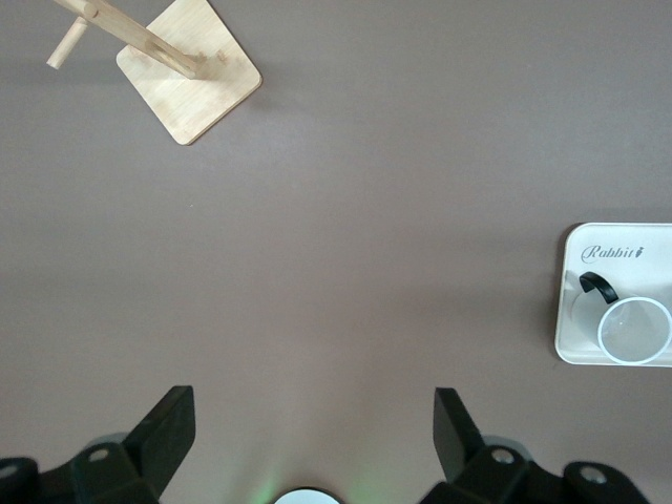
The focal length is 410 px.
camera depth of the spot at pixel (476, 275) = 62 centimetres
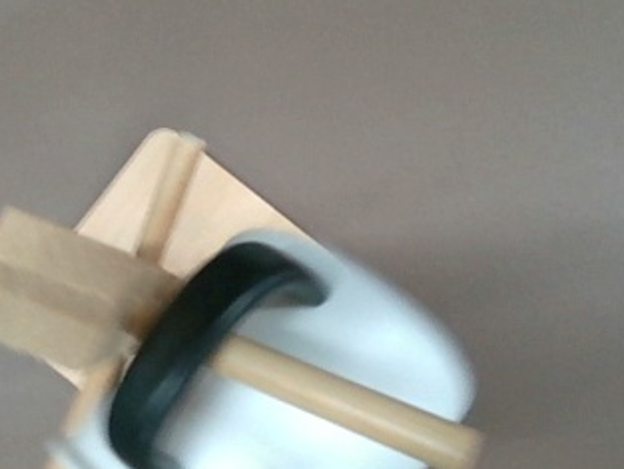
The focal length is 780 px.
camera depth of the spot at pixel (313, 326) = 19 centimetres
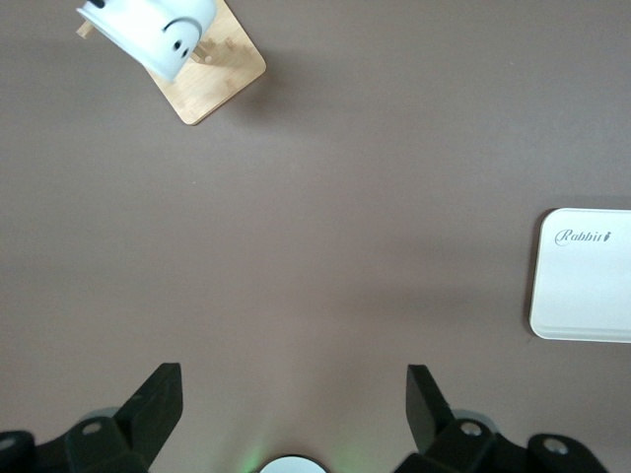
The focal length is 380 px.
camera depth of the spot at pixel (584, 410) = 66 centimetres
